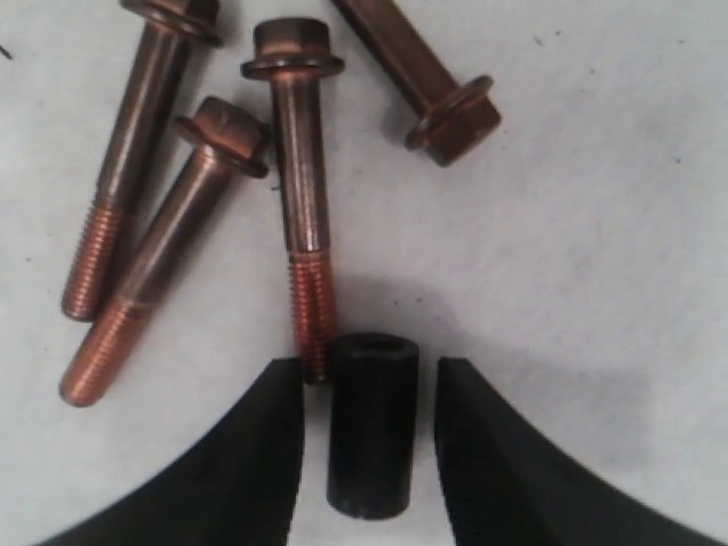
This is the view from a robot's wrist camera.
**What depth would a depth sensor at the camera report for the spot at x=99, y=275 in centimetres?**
Around 11.2 centimetres.

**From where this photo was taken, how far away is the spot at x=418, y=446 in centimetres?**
About 11.8 centimetres.

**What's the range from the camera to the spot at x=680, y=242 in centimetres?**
10.9 centimetres, roughly.

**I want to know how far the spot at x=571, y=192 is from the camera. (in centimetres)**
Its depth is about 10.9 centimetres.

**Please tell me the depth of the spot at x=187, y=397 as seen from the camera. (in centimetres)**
It's roughly 11.8 centimetres from the lens.

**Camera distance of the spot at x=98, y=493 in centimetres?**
That's 12.2 centimetres.

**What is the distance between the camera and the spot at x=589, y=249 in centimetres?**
Estimated at 11.0 centimetres.

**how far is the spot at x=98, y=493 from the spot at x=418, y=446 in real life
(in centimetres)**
Around 6.9 centimetres.

